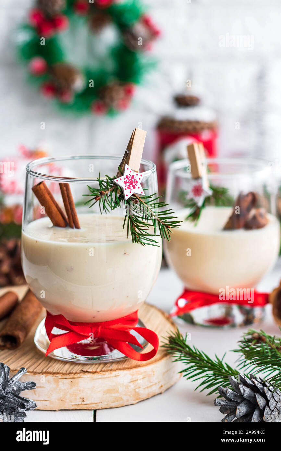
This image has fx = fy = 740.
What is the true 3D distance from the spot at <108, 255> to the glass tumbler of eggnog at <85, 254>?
approx 1.3 centimetres
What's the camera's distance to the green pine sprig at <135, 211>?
Around 40.2 centimetres.
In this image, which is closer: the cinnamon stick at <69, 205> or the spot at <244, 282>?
The closer one is the cinnamon stick at <69, 205>.
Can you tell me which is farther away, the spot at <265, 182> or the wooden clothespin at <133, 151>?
The spot at <265, 182> is the farther one.
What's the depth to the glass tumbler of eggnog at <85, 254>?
It's 40.5 centimetres away.
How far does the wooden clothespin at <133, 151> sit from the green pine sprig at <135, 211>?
~3.2 centimetres
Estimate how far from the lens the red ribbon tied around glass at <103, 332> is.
Somewhere near 43.1 centimetres.
